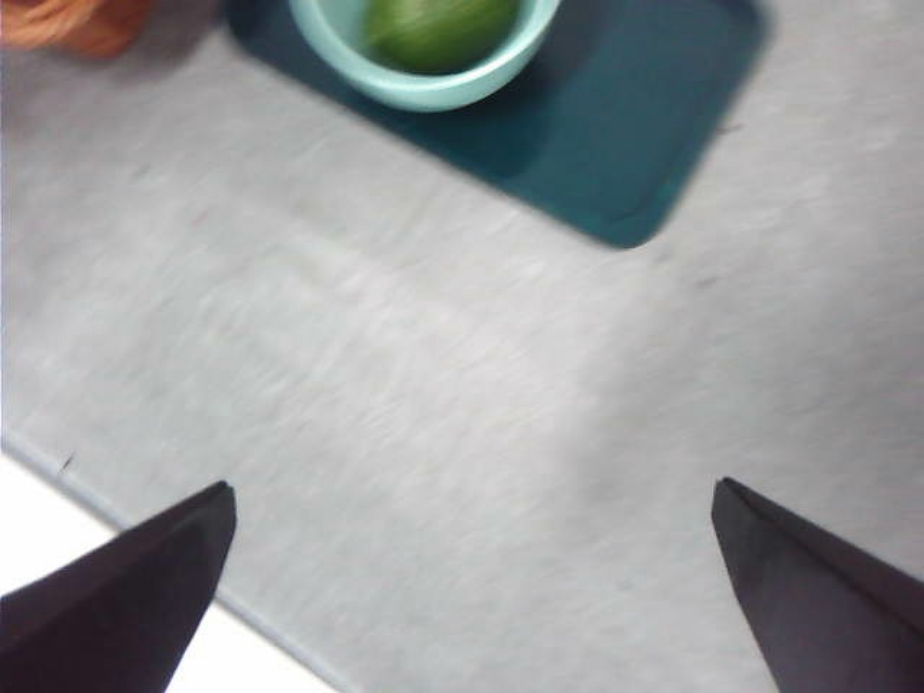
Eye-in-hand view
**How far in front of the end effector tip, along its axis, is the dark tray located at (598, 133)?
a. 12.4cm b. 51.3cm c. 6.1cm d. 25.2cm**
d.

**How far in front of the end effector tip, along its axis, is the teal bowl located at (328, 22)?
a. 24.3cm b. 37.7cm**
a.

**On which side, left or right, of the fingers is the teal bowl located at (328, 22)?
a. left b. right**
a.

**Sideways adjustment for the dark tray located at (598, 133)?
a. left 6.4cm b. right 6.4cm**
b.

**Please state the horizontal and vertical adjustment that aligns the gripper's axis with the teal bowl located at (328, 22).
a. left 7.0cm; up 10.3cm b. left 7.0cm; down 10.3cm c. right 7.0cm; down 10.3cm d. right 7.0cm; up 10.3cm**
a.

